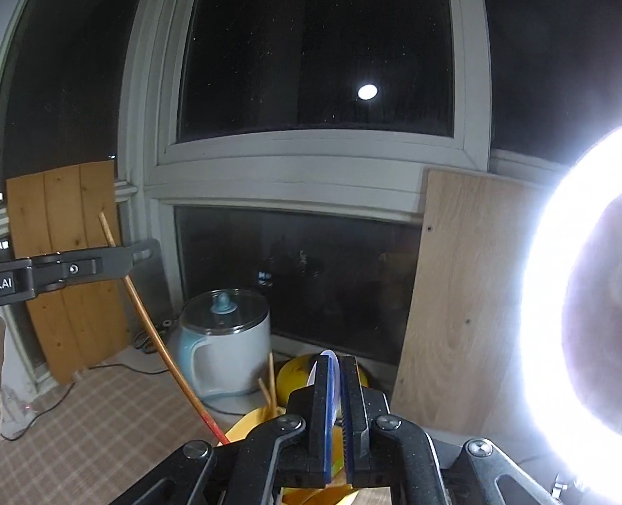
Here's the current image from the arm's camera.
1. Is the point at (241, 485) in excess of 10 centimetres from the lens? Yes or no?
no
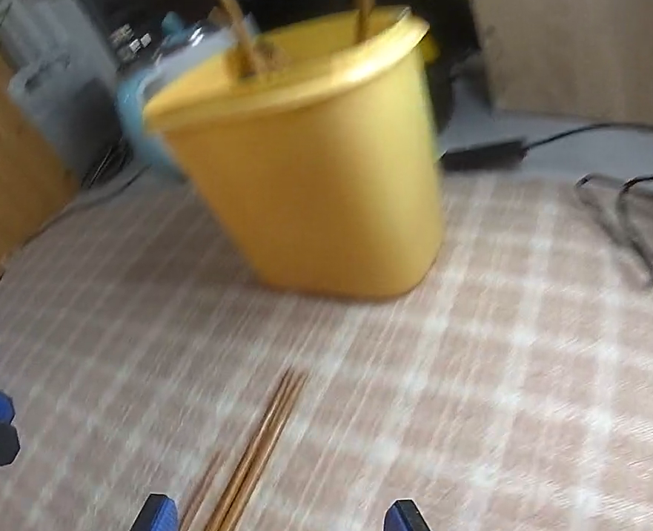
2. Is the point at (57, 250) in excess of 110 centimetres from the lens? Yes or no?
no
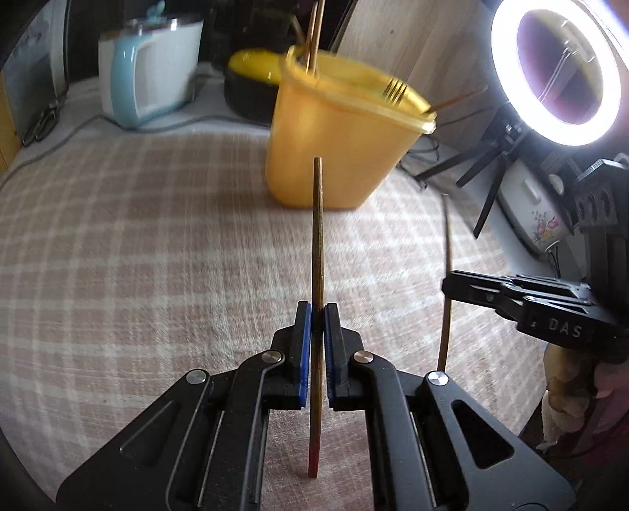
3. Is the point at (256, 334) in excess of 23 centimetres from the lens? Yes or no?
no
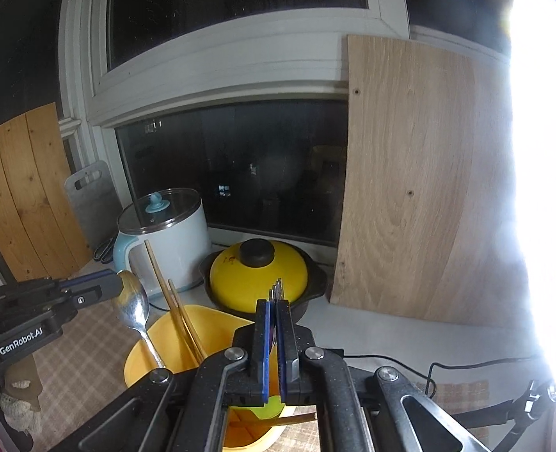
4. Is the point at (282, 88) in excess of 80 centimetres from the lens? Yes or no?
no
